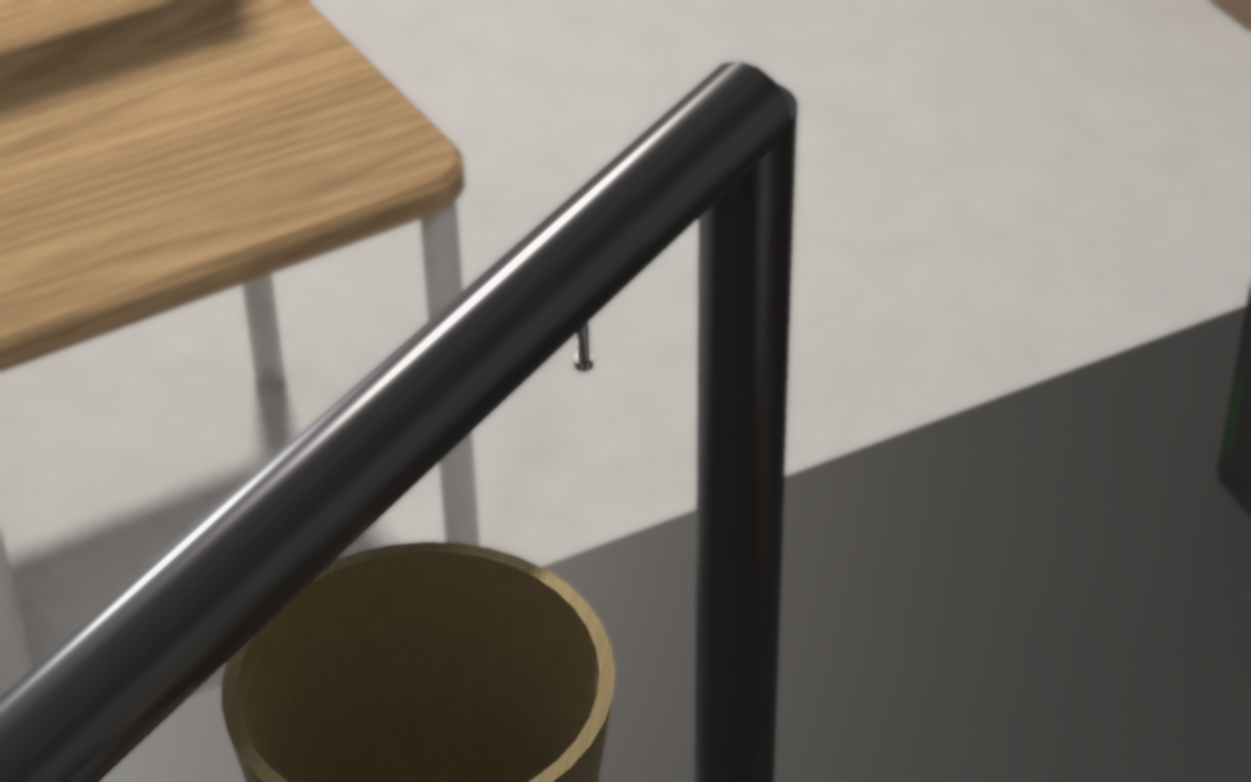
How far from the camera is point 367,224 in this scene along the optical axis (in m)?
1.87

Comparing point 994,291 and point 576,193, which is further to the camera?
point 994,291

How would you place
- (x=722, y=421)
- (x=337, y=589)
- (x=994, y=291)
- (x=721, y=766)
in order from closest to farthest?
(x=337, y=589), (x=722, y=421), (x=721, y=766), (x=994, y=291)

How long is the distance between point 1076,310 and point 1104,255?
0.10 meters

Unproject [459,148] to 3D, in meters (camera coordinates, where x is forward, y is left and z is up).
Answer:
(2.731, 0.173, 0.253)

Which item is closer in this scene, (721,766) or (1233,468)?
(721,766)

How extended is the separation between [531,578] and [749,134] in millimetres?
136

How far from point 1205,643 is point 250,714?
1.606ft

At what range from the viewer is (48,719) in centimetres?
46.0

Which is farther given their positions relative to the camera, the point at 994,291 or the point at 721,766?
the point at 994,291

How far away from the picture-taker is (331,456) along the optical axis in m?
0.51

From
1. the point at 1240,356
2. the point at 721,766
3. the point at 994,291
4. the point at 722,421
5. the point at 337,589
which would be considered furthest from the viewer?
the point at 994,291

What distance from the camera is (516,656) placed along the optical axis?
0.54m

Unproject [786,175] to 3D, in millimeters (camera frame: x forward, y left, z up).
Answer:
(628, -39, 52)

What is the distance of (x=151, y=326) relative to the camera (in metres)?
2.51

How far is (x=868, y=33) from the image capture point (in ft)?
9.49

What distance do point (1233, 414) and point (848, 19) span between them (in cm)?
200.3

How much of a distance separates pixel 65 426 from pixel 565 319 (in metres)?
1.91

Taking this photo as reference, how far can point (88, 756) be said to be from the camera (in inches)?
18.22

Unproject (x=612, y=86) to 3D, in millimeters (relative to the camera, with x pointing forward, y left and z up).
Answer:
(2817, 14, 328)

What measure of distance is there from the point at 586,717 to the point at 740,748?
24.2 cm

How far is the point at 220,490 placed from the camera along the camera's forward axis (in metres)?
2.33

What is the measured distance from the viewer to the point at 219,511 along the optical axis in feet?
1.64
